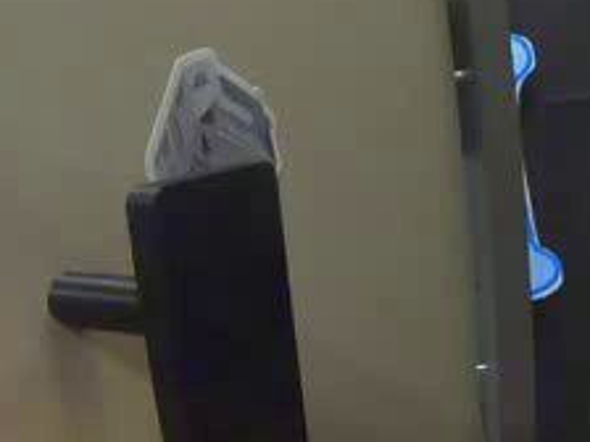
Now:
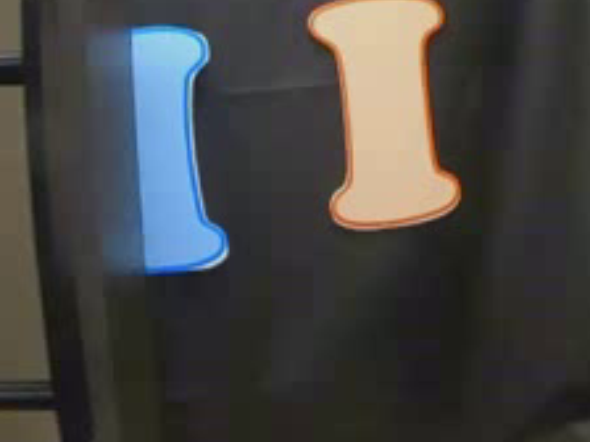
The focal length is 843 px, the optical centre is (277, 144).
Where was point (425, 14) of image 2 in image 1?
out of view
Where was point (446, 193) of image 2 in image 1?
out of view
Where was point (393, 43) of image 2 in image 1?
out of view
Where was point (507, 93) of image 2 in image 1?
out of view
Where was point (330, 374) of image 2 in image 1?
out of view
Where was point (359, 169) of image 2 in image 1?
out of view
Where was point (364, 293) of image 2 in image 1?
out of view
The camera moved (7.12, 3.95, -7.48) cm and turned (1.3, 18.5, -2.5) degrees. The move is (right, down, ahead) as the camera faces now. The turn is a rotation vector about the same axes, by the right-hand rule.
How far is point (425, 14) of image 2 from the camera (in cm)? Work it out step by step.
Same point in image 1: out of view, so can't triangulate
Depth: about 97.3 cm
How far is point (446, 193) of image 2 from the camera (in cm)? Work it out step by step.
Same point in image 1: out of view, so can't triangulate
Depth: about 98.0 cm
